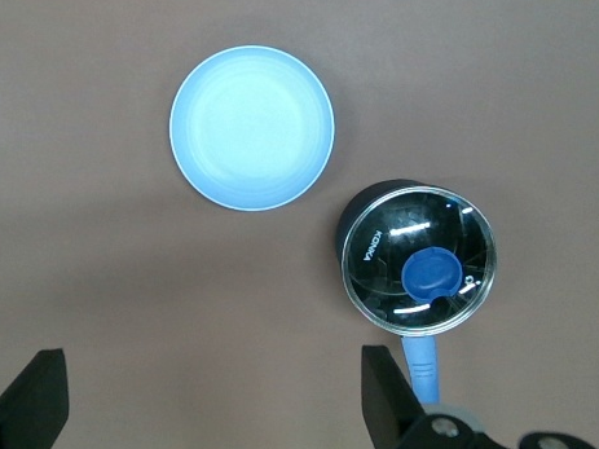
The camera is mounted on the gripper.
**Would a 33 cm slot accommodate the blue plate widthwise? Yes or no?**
Yes

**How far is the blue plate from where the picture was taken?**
Approximately 62.6 cm.

